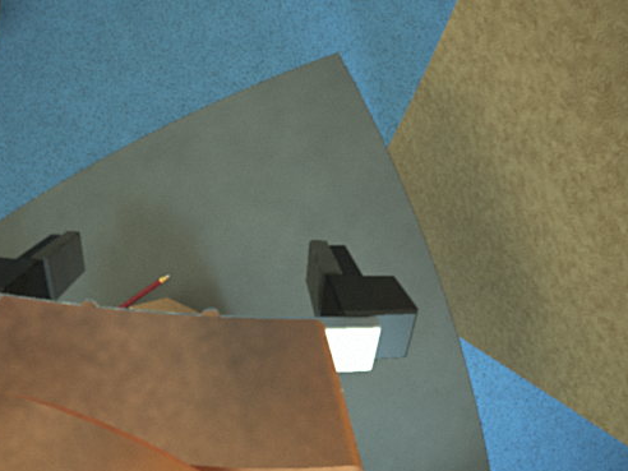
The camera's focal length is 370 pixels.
What's the distance from my viewpoint to the pen at (143, 292)?
[1] 42 cm [2] 72 cm [3] 211 cm [4] 123 cm
1
How far does the camera sit from the point at (595, 372)?
[1] 40 cm [2] 78 cm
1
Distance from the point at (407, 457) to the pen at (143, 292)?
[1] 199 cm [2] 67 cm [3] 39 cm [4] 116 cm
3
What's the depth to the point at (235, 156)?
[1] 62 cm [2] 43 cm
2
What's the camera depth reading for the point at (45, 119)?
[1] 253 cm [2] 514 cm [3] 124 cm [4] 1046 cm
3
I need to know which of the point at (407, 457) and the point at (452, 292) is farther from the camera.
[1] the point at (452, 292) [2] the point at (407, 457)
1
How much distance separates the camera from the point at (301, 217)?
[1] 61 cm [2] 42 cm [3] 29 cm
2
Is the point at (603, 118) at less than 12 cm from the camera?
[1] Yes [2] No
2
